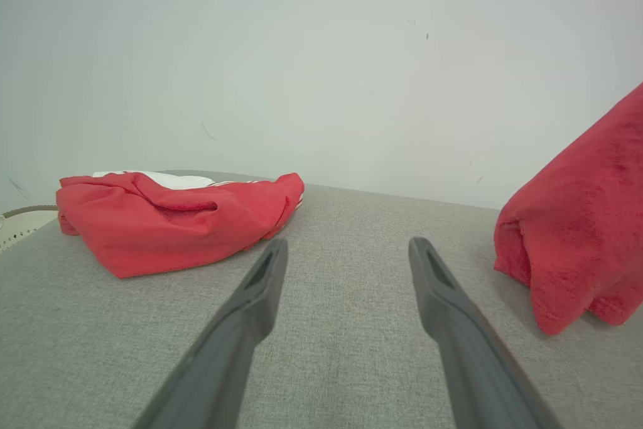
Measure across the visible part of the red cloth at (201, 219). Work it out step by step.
True size ≈ 21.7 cm
Endpoints: (61, 229), (291, 213)
Apparent size = √((291 - 61)² + (229 - 213)²) = 231 px
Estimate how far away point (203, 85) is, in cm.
55.0
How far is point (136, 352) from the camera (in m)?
0.19
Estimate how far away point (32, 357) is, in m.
0.18
